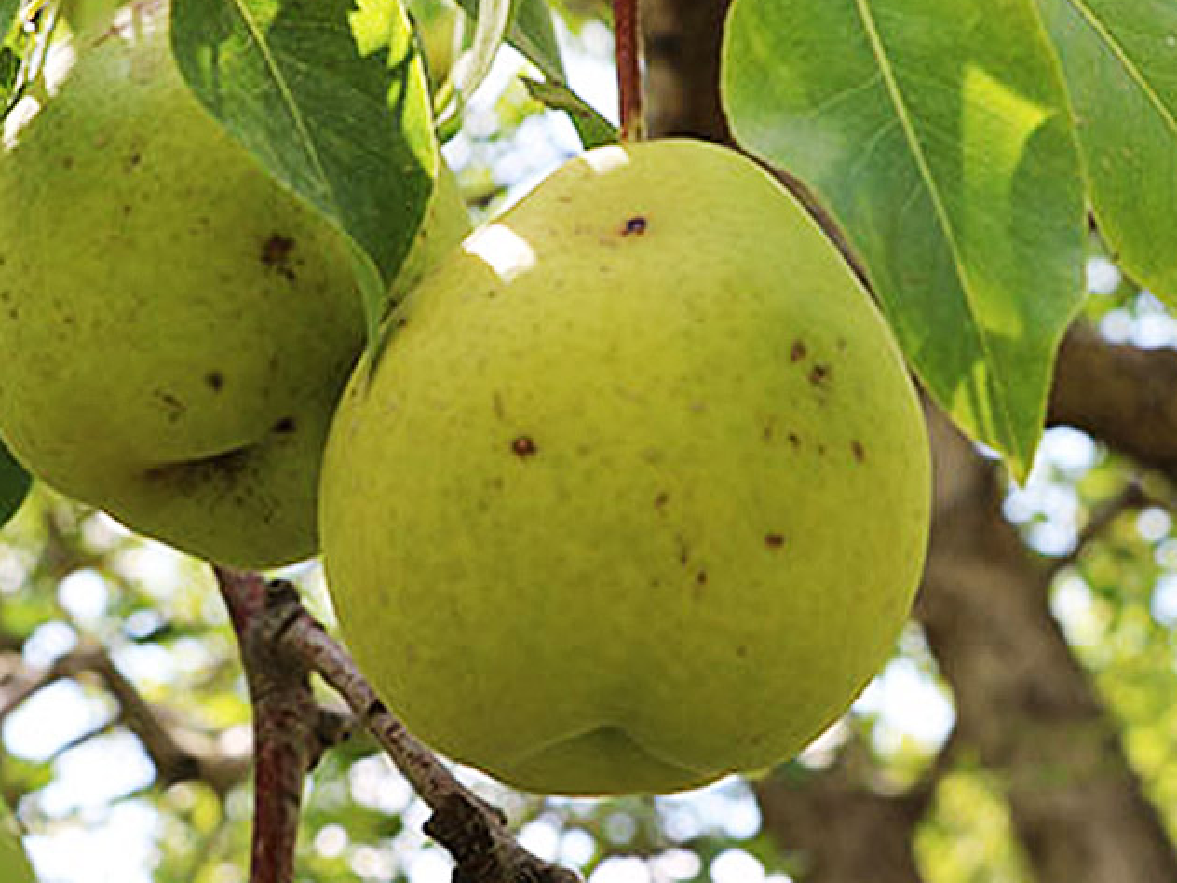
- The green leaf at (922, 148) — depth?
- ~15.8 inches
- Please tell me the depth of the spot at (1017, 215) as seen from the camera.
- ~15.7 inches
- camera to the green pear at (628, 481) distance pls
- ~15.2 inches
